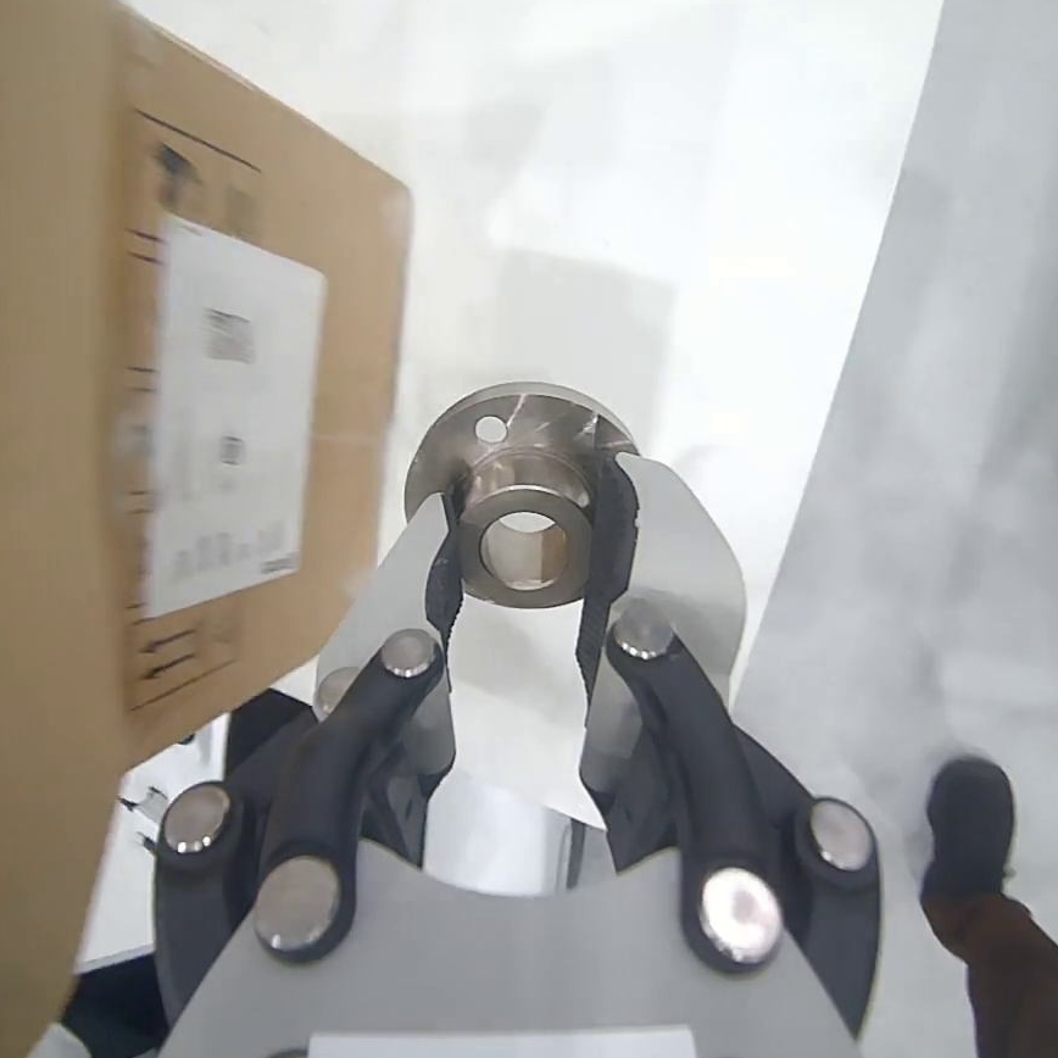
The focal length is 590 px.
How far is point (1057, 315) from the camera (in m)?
0.655
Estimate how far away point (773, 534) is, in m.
0.258
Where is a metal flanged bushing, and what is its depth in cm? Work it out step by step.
Location: (518, 456)
Edges: (473, 593), (551, 385)
Size in pixels = √((551 - 473)² + (593 - 385)²) = 222 px
Real size ≈ 5.2 cm
Distance from the camera = focal length × real size / size in pixels = 590 × 5.2 / 222 = 13.8 cm
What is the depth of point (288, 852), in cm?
6.1
